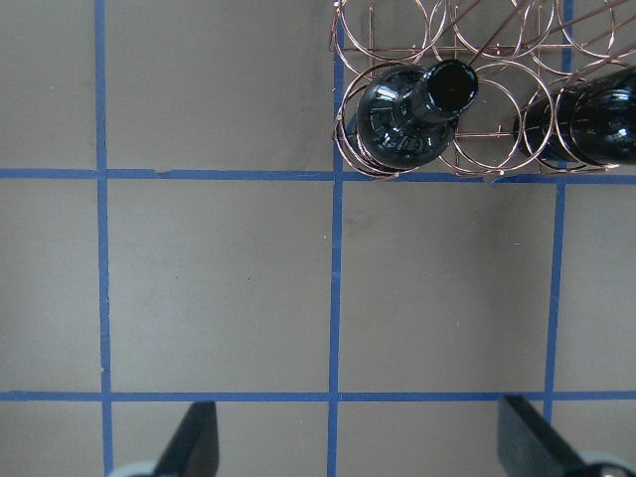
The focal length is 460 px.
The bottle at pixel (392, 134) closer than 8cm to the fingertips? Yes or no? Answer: no
